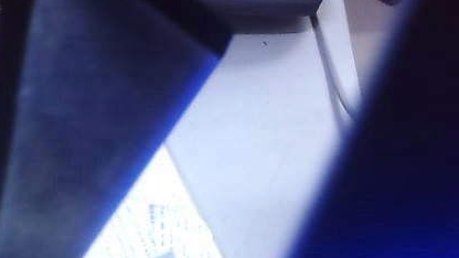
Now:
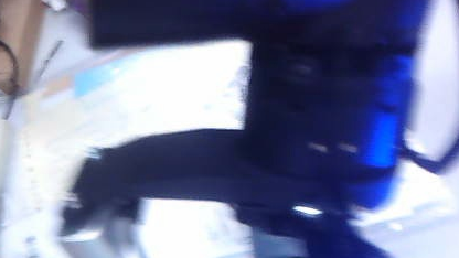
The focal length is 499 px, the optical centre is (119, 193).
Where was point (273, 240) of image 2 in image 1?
moved
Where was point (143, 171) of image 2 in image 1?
moved
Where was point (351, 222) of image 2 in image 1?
moved
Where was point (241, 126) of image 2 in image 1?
moved
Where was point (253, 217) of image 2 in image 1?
moved
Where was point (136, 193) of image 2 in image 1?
moved
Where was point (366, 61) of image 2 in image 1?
moved
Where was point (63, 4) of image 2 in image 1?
out of view
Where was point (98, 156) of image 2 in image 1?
moved
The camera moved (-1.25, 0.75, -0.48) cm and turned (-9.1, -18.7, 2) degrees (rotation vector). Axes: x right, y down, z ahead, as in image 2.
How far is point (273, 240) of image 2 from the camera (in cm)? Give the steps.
In image 1: it moved, so can't triangulate
Estimated depth ≈ 18.4 cm
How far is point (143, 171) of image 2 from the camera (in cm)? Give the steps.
In image 1: it moved, so can't triangulate
Estimated depth ≈ 19.5 cm
